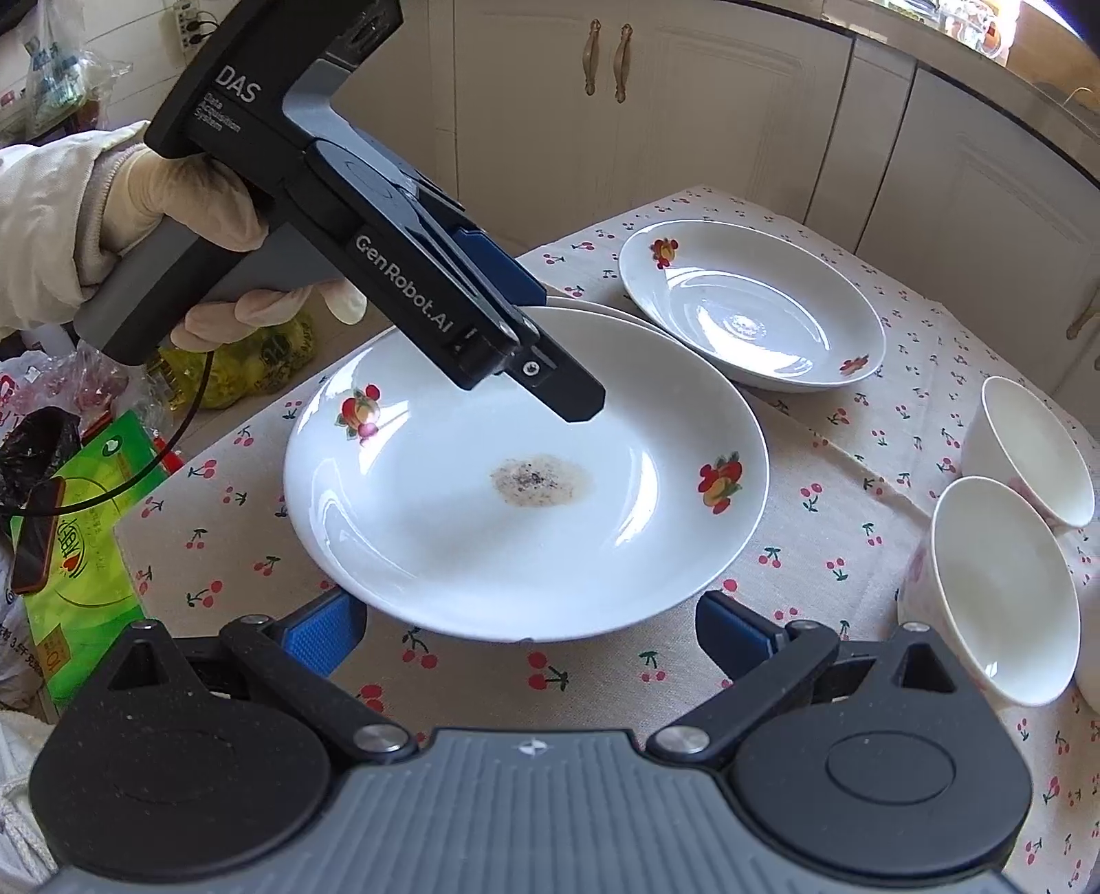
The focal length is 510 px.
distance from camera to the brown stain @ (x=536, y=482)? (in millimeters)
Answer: 166mm, roughly.
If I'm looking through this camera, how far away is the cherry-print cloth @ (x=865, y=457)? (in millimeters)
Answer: About 243mm.
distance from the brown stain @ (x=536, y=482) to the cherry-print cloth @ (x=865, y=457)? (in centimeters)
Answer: It comes to 20.0cm.
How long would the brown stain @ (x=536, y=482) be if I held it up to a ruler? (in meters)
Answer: I'd say 0.031m.
